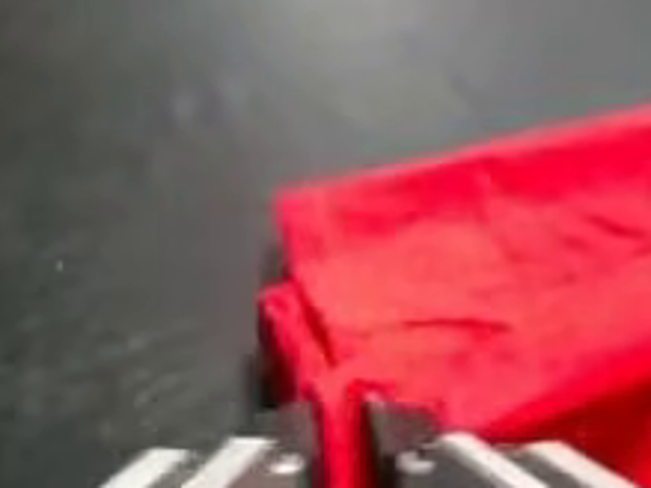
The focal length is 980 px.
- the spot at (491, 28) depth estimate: 39.8 cm.
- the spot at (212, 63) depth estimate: 41.3 cm.
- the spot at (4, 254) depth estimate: 34.8 cm.
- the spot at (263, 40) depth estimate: 41.9 cm.
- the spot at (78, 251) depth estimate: 34.3 cm.
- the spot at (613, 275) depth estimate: 26.0 cm.
